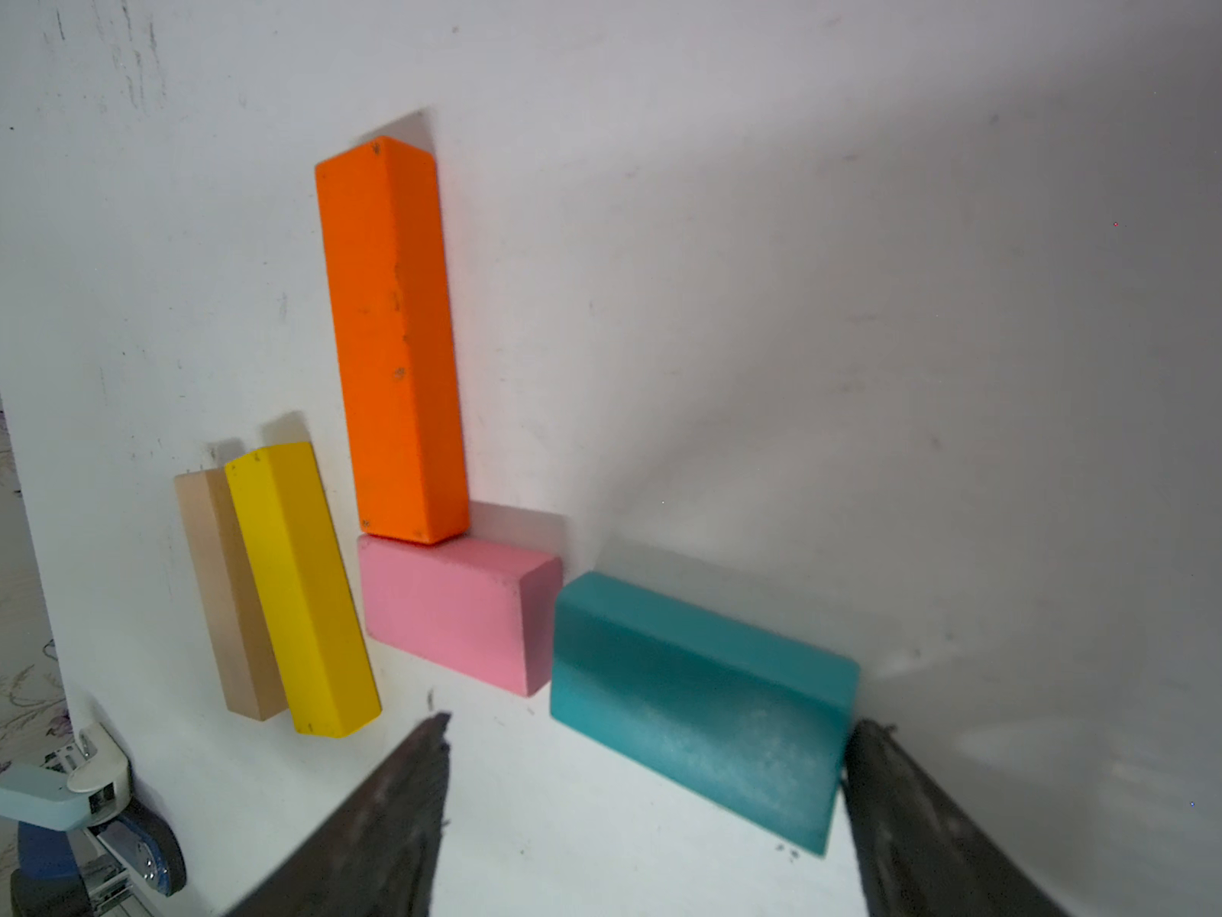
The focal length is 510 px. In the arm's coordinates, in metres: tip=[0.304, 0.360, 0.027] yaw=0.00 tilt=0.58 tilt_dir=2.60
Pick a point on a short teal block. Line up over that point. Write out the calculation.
Short teal block: at (703, 698)
Spot straight below the gripper: (662, 750)
Gap right in the image ≈ 0.008 m
Gap up in the image ≈ 0.012 m
Image right, in the arm's axes = (cos(yaw), sin(yaw)) = (cos(0.00), sin(0.00)) = (1.000, 0.000)
Image up, in the arm's axes = (-sin(yaw), cos(yaw)) = (0.000, 1.000)
Move = gap right × image right + gap up × image up = 0.008 × (1.000, 0.000) + 0.012 × (0.000, 1.000) = (0.008, 0.012) m
Goal = tip + move = (0.304, 0.360) + (0.008, 0.012) = (0.312, 0.372) m
Length of the move = √(0.008² + 0.012²) = 0.014 m
Lined up to begin with (within 0.02 m)? 0.014 < 0.02, so yes
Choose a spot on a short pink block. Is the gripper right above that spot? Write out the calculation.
Short pink block: at (454, 616)
Spot straight below the gripper: (662, 750)
Gap right in the image ≈ -0.055 m
Gap up in the image ≈ 0.011 m
Image right, in the arm's axes = (cos(yaw), sin(yaw)) = (cos(0.00), sin(0.00)) = (1.000, 0.000)
Image up, in the arm's axes = (-sin(yaw), cos(yaw)) = (0.000, 1.000)
Move = gap right × image right + gap up × image up = -0.055 × (1.000, 0.000) + 0.011 × (0.000, 1.000) = (-0.055, 0.011) m
Goal = tip + move = (0.304, 0.360) + (-0.055, 0.011) = (0.249, 0.371) m
Length of the move = √((-0.055)² + 0.011²) = 0.056 m
Lined up (within 0.02 m)? 0.056 ≥ 0.02, so no
